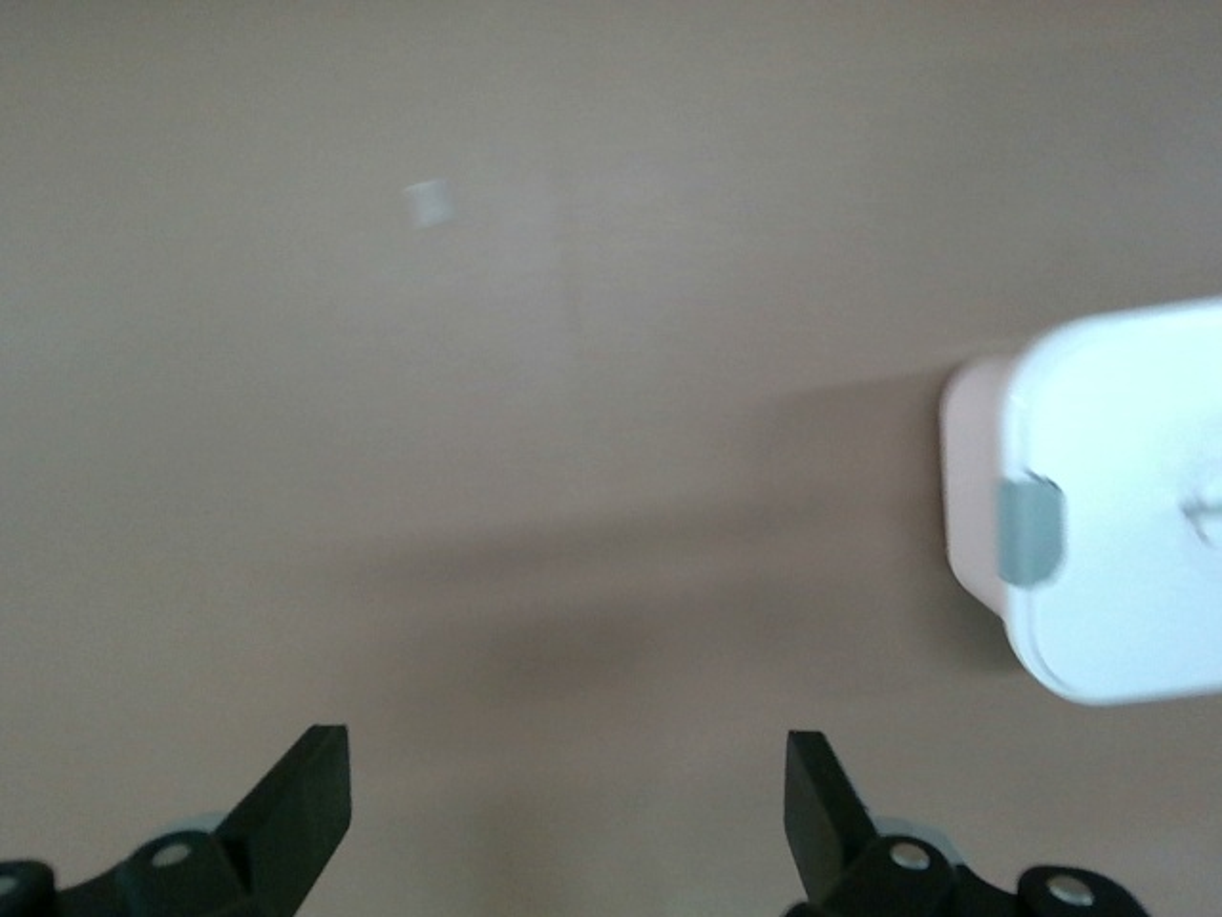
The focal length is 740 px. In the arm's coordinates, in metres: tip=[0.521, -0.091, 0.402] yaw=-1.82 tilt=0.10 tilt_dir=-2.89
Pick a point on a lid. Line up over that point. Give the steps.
Lid: pixel (1110, 526)
Spot straight below the gripper: (578, 464)
Offset right in the picture ≈ 0.312 m
Offset up in the picture ≈ -0.025 m
Picture right, in the arm's axes = (cos(yaw), sin(yaw)) = (cos(-1.82), sin(-1.82)) = (-0.247, -0.969)
Picture up, in the arm's axes = (-sin(yaw), cos(yaw)) = (0.969, -0.247)
Move = offset right × picture right + offset up × picture up = 0.312 × (-0.247, -0.969) + (-0.025) × (0.969, -0.247) = (-0.101, -0.296) m
Target = tip + move = (0.521, -0.091) + (-0.101, -0.296) = (0.420, -0.387) m
Length of the move = √((-0.101)² + (-0.296)²) = 0.313 m
Lined up already (within 0.02 m)? 0.313 ≥ 0.02, so no
